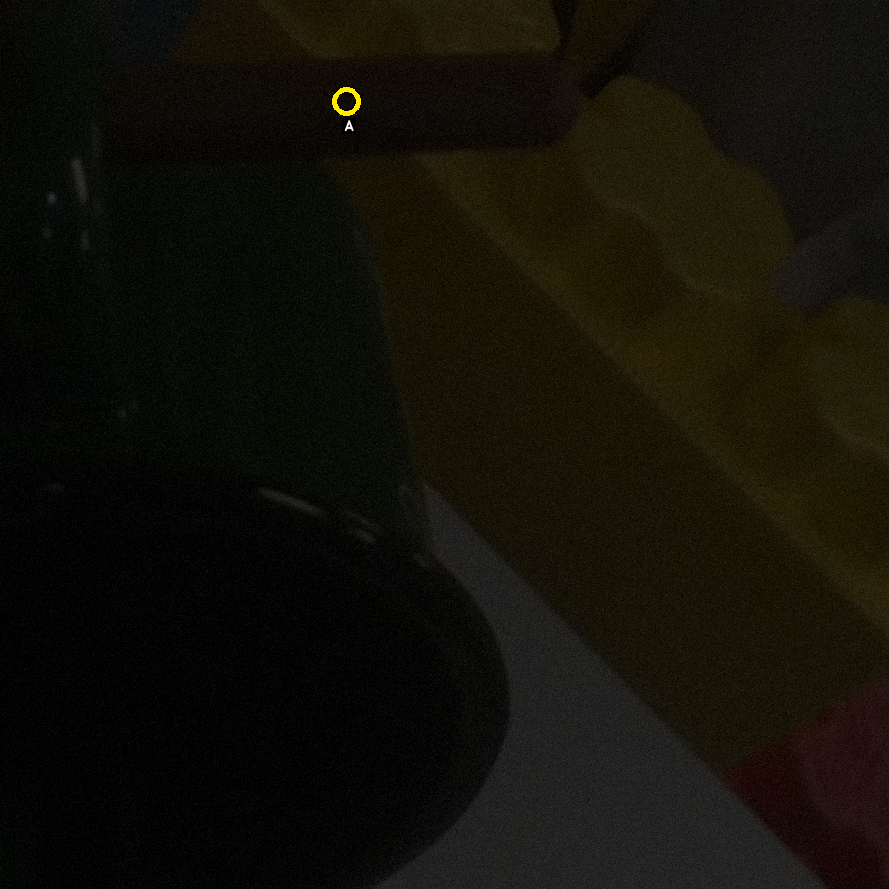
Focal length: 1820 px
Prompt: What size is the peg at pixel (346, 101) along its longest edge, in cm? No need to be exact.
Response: 4

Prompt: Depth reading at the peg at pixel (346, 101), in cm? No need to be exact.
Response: 17

